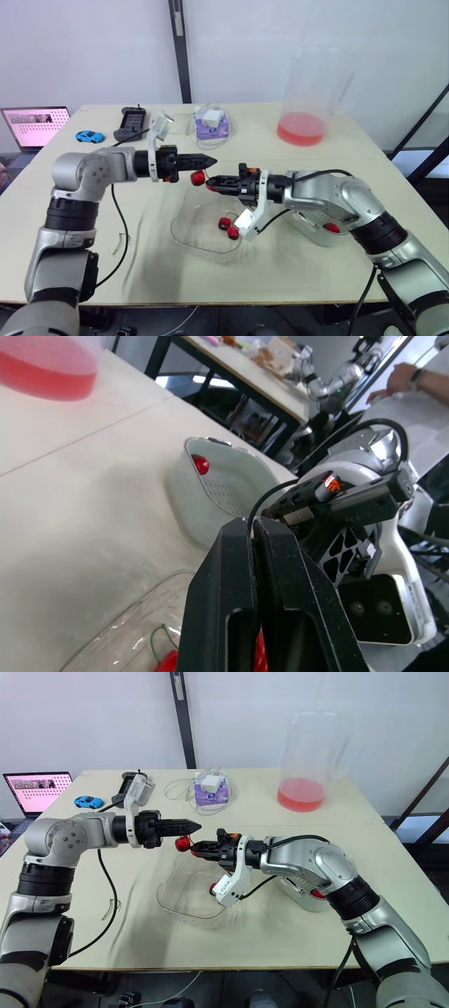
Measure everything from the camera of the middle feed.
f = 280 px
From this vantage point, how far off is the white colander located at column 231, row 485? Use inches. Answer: That's 17.3 in.
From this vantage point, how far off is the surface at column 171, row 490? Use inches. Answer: That's 14.7 in.
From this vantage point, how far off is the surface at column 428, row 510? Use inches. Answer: That's 11.9 in.
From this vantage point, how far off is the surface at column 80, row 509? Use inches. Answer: That's 11.6 in.
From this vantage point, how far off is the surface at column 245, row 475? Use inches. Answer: That's 17.9 in.
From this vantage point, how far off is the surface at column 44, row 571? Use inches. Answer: That's 9.1 in.
